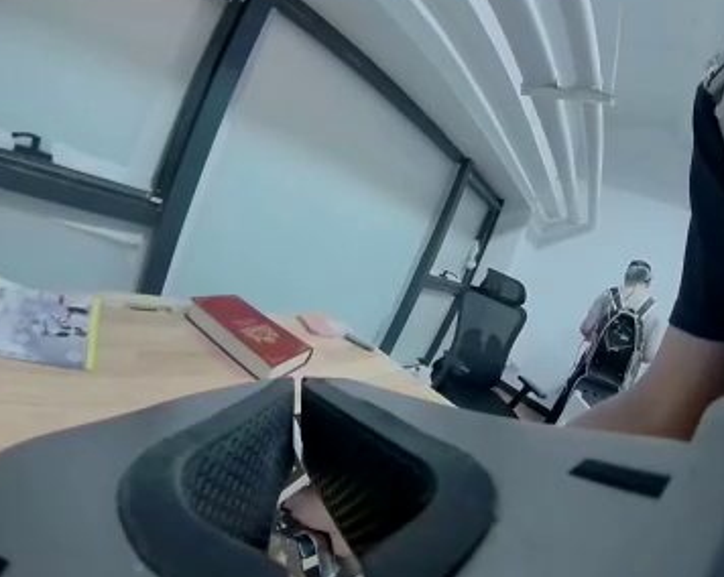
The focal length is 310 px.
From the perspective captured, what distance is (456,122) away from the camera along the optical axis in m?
1.587

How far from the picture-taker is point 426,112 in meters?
1.584

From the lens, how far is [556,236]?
3.356 m

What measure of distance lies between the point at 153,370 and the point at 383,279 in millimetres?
1653

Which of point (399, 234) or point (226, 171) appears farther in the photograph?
point (399, 234)

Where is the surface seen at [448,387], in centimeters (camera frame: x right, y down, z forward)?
(53.8, 61.2, 193.7)

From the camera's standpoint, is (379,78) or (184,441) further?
(379,78)

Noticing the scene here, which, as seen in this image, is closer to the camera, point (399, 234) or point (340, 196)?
point (340, 196)

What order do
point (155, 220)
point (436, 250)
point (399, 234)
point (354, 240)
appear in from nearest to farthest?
point (155, 220), point (354, 240), point (399, 234), point (436, 250)

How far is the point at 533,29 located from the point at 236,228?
1.417 m

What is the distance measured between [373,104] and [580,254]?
3130 millimetres

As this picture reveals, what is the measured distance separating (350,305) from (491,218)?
1792mm

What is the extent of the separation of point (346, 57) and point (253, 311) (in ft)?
3.637

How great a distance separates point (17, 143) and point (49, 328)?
0.631 m

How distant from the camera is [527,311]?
138.04 inches

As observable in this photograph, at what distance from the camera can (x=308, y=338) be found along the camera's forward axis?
90.9cm

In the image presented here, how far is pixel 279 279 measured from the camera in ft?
4.590

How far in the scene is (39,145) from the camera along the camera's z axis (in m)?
0.506

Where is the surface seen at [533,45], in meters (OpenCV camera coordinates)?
(0.761, -0.936, 0.978)

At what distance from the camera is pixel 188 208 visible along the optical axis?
85.6 centimetres

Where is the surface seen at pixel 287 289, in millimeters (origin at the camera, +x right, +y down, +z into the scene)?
(-356, 11, 1465)

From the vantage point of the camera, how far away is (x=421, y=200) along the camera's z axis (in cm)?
196.0

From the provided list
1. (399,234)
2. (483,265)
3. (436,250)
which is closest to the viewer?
(399,234)
